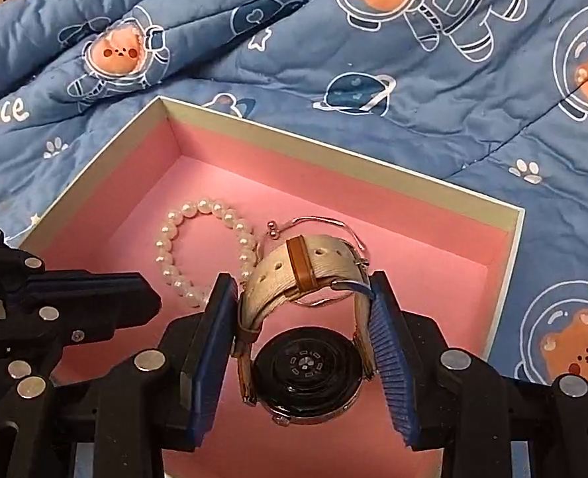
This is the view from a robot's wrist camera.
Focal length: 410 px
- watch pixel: <308, 345>
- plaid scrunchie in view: NO
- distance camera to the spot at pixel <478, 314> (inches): 6.7
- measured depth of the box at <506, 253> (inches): 5.7
